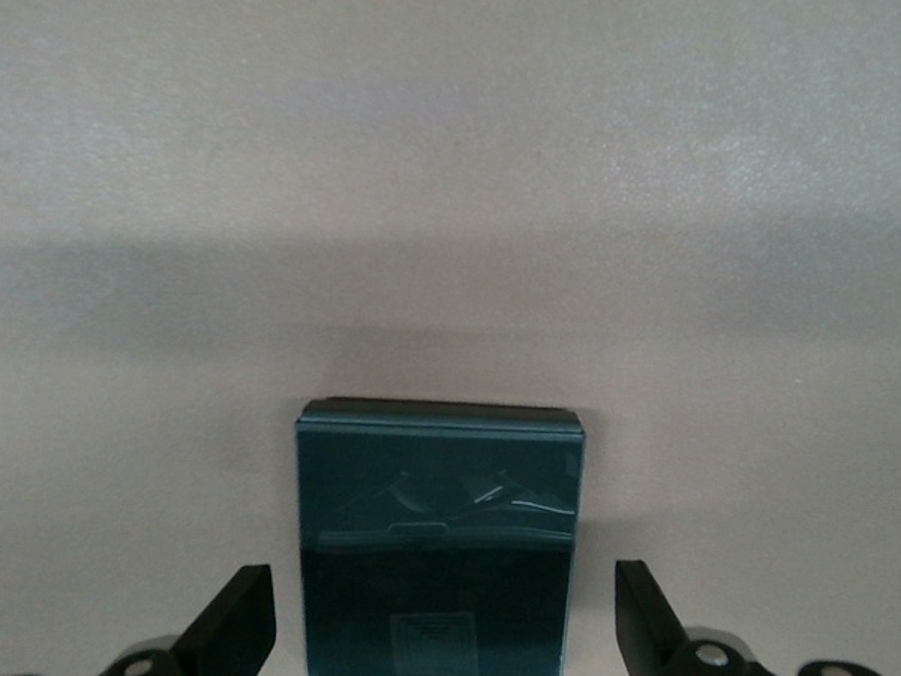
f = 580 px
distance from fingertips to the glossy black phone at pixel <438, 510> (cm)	3.4
